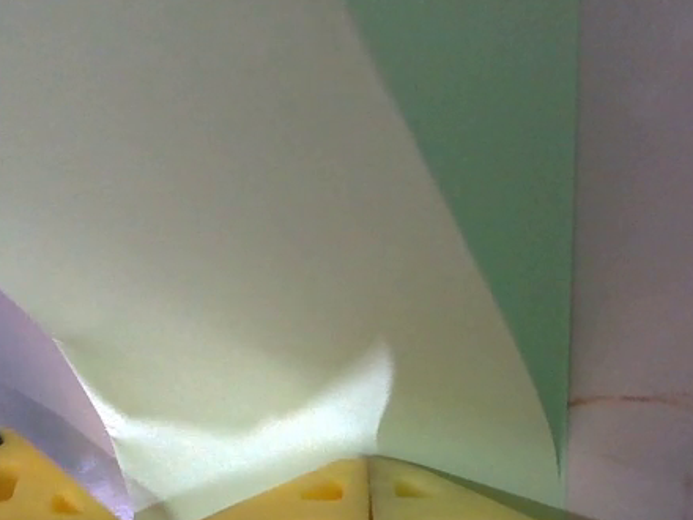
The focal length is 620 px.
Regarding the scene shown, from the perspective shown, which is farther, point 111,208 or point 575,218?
point 111,208

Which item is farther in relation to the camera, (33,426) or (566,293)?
(33,426)

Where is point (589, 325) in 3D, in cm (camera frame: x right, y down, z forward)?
(2.5, 0.7, 6.3)

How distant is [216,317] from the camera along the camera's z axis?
0.095 meters

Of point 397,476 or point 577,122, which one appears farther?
point 397,476

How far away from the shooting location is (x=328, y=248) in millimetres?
77

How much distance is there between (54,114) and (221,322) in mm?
42

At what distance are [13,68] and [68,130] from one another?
14mm

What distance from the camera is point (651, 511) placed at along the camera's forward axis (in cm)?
6.8

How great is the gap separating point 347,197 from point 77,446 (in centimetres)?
11.2

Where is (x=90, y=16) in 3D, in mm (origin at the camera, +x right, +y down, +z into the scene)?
(-34, -33, 84)

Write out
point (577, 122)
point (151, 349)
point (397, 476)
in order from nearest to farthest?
1. point (577, 122)
2. point (397, 476)
3. point (151, 349)

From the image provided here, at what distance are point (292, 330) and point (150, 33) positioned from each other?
0.043 metres

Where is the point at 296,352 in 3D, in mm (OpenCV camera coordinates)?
(-7, 13, 89)

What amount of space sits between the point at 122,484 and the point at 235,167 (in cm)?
9.7

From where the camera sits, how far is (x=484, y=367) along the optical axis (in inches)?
2.85

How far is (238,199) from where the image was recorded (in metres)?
0.082

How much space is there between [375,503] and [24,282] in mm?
90

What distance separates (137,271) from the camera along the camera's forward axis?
102mm

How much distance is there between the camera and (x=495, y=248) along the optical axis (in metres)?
0.065

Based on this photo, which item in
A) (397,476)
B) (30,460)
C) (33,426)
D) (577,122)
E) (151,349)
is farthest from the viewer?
(33,426)

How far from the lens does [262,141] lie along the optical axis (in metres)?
0.076

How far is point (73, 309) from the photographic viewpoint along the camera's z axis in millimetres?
119
